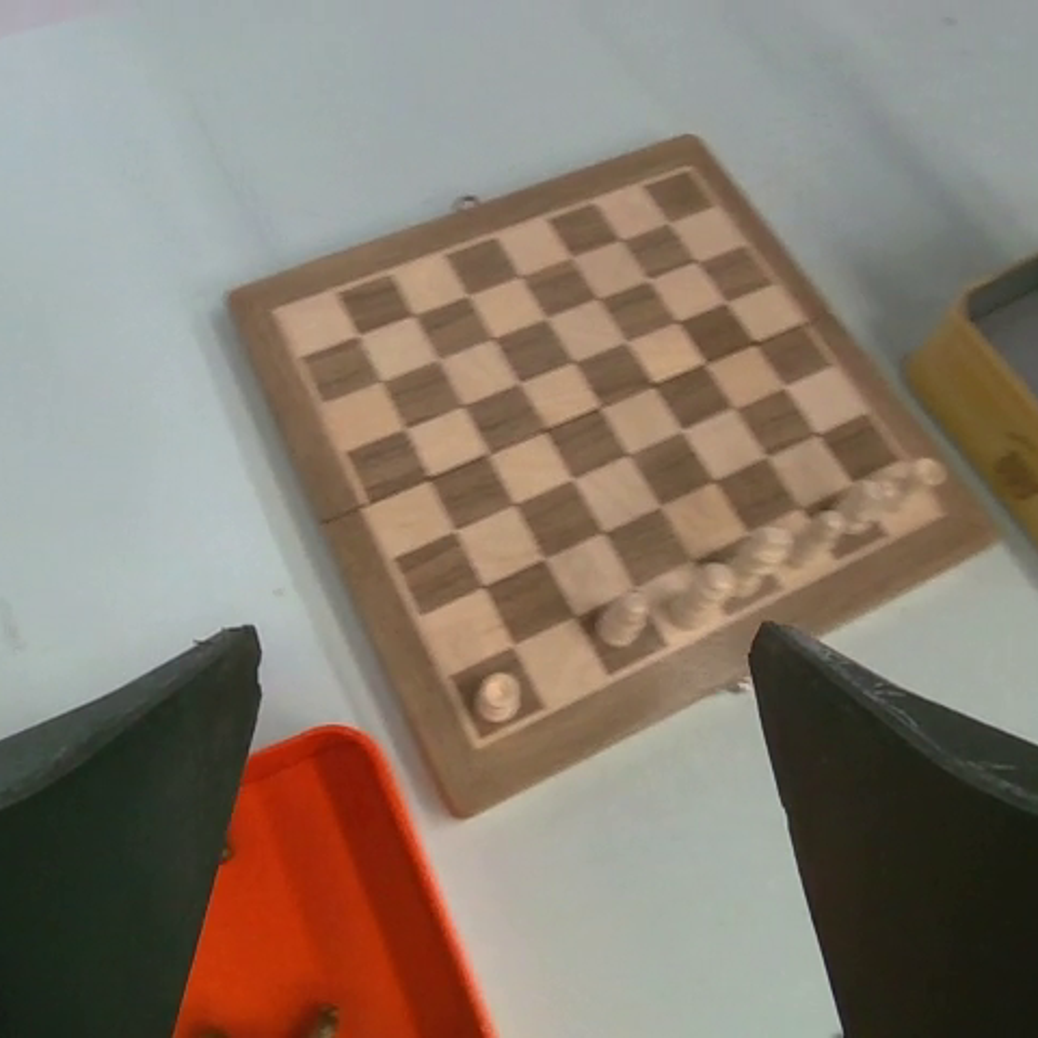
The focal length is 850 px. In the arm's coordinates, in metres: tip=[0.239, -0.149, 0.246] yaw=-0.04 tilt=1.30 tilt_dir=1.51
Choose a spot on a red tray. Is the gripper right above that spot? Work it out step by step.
Red tray: at (327, 913)
Where the gripper would land: (487, 780)
Error right in the image ≈ -0.064 m
Error up in the image ≈ -0.051 m
Image right, in the arm's axes = (cos(yaw), sin(yaw)) = (cos(-0.04), sin(-0.04)) = (0.999, -0.040)
Image up, in the arm's axes = (-sin(yaw), cos(yaw)) = (0.040, 0.999)
Move = error right × image right + error up × image up = -0.064 × (0.999, -0.040) + (-0.051) × (0.040, 0.999) = (-0.066, -0.048) m
Target = tip + move = (0.239, -0.149) + (-0.066, -0.048) = (0.173, -0.197) m
Length of the move = √((-0.066)² + (-0.048)²) = 0.082 m
Lined up (within 0.02 m)? 0.082 ≥ 0.02, so no
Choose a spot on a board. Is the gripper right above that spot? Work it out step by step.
Board: at (548, 394)
Where the gripper would land: (487, 780)
Error right in the image ≈ 0.029 m
Error up in the image ≈ 0.182 m
Image right, in the arm's axes = (cos(yaw), sin(yaw)) = (cos(-0.04), sin(-0.04)) = (0.999, -0.040)
Image up, in the arm's axes = (-sin(yaw), cos(yaw)) = (0.040, 0.999)
Move = error right × image right + error up × image up = 0.029 × (0.999, -0.040) + 0.182 × (0.040, 0.999) = (0.036, 0.181) m
Target = tip + move = (0.239, -0.149) + (0.036, 0.181) = (0.275, 0.032) m
Length of the move = √(0.036² + 0.181²) = 0.185 m
Lined up (within 0.02 m)? 0.185 ≥ 0.02, so no
